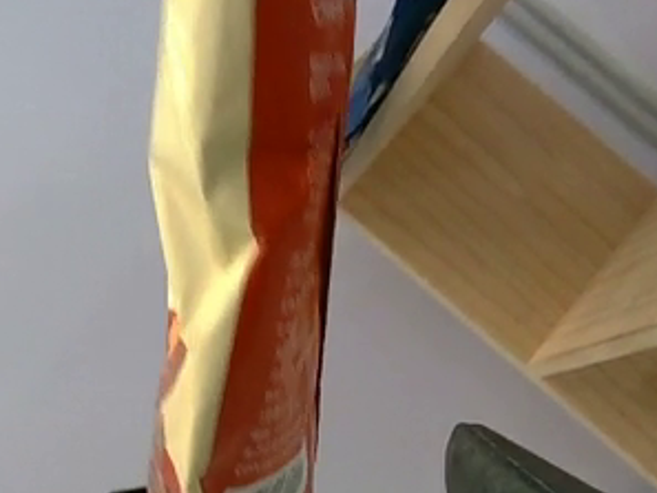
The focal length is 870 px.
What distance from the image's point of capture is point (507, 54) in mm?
897

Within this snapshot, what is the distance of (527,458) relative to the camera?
12.4 cm

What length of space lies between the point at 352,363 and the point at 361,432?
0.065 metres

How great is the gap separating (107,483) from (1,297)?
0.656 ft

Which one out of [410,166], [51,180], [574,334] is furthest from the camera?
[51,180]

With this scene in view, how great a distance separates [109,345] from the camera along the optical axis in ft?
2.592

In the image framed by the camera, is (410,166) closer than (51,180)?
Yes

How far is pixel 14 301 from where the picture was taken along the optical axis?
2.563 ft

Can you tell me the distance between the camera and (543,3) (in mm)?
897

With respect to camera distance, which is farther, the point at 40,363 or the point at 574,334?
the point at 40,363

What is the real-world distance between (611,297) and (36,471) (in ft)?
1.660

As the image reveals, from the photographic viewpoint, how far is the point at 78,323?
78.9cm

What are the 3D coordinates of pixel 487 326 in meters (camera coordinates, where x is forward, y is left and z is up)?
(0.709, -0.125, -0.065)

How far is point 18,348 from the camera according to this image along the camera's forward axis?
2.532 ft

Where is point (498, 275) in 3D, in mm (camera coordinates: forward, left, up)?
(722, -135, -25)

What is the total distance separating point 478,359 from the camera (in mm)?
855

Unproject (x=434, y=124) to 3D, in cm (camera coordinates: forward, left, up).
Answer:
(74.3, -8.5, 9.8)

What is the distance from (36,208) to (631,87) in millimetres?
588

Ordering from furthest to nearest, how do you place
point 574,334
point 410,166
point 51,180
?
1. point 51,180
2. point 410,166
3. point 574,334

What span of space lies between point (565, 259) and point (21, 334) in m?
0.483

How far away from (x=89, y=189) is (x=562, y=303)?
0.440 m

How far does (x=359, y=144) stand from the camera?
601mm
